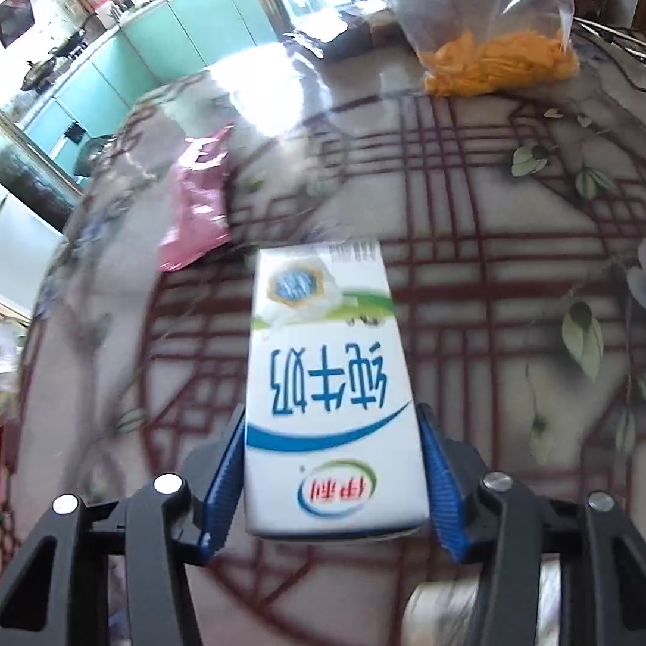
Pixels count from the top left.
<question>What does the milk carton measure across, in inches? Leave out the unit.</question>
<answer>2.0</answer>
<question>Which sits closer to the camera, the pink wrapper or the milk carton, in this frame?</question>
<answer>milk carton</answer>
